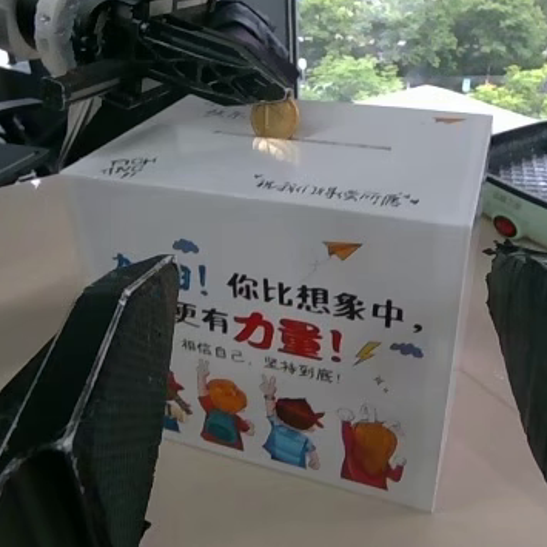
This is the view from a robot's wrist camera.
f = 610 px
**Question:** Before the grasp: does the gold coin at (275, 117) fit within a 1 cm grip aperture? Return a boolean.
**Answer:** False

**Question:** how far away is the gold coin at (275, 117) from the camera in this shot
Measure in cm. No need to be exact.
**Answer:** Close to 27 cm.

